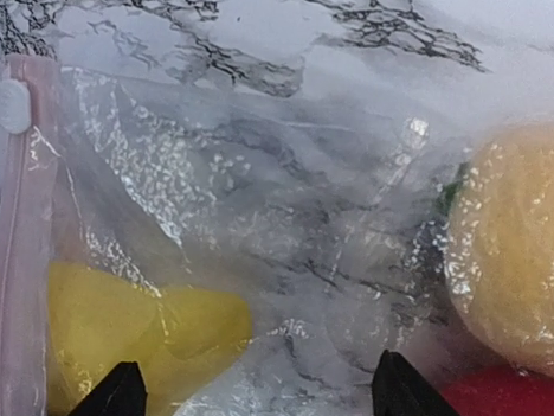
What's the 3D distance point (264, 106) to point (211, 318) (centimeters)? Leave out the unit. 8.5
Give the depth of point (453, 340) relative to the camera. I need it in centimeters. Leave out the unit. 14.0
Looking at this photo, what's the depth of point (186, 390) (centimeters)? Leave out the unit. 14.4
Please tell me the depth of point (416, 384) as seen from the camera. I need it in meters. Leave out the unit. 0.080
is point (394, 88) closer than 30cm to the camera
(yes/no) yes
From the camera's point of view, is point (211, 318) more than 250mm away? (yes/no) no
